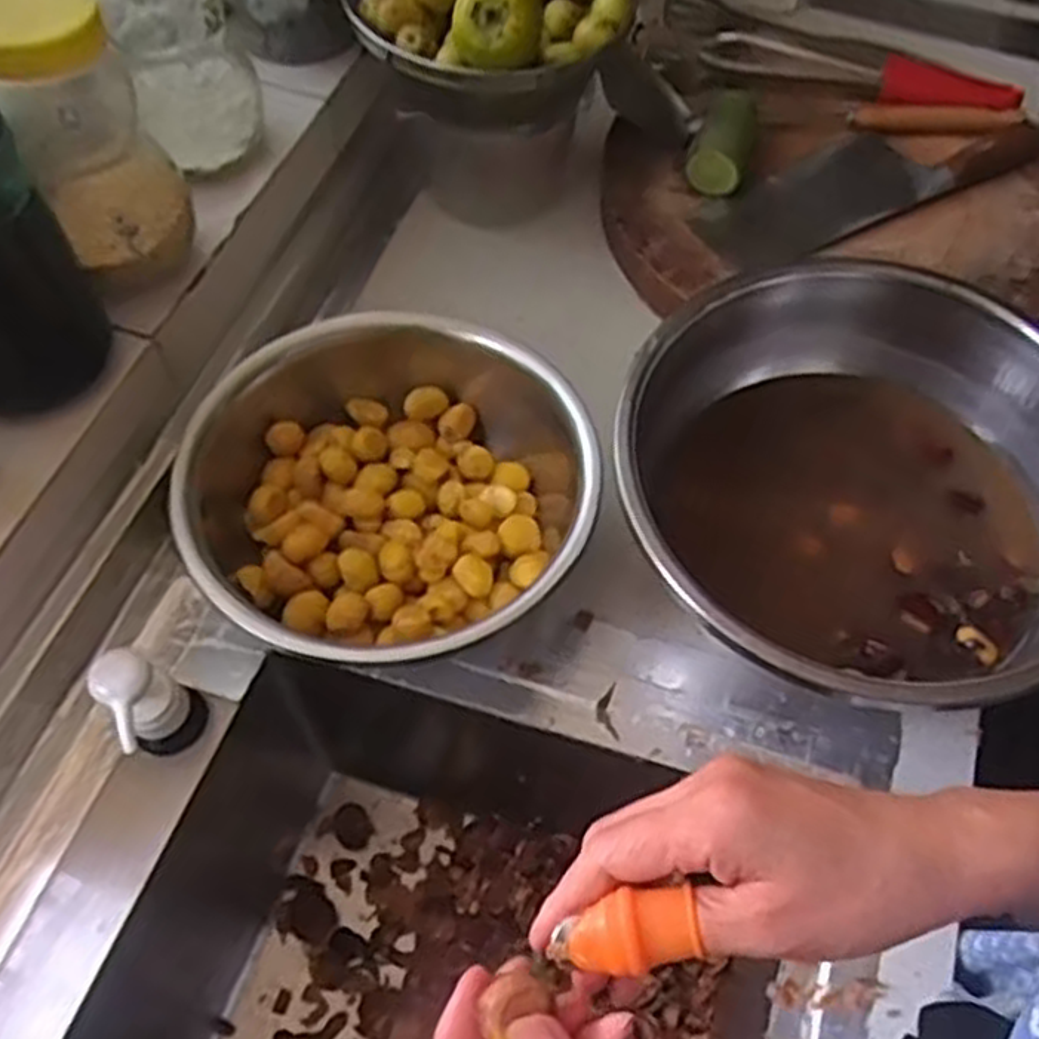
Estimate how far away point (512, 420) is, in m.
0.58
